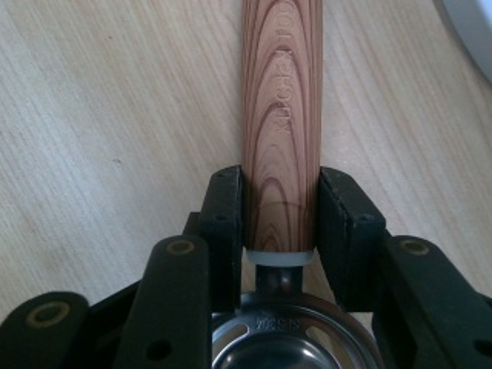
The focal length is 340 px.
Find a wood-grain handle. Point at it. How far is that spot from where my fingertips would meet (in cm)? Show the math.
Where the fingertips would meet: at (285, 203), depth ≈ 11.2 cm
Wood-grain handle: at (283, 57), depth ≈ 8.3 cm
Ahead = object depth − fingertip depth = 8.3 − 11.2 = -2.9 cm
Right of the fingertips ≈ -0.3 cm
Down from the fingertips ≈ -3.8 cm
Straight-line distance = √(ahead² + right² + down²) = √((-2.9)² + (-0.3)² + (-3.8)²) = 4.8 cm
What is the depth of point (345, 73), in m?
0.108
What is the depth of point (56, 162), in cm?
10.8
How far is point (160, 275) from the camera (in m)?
0.062
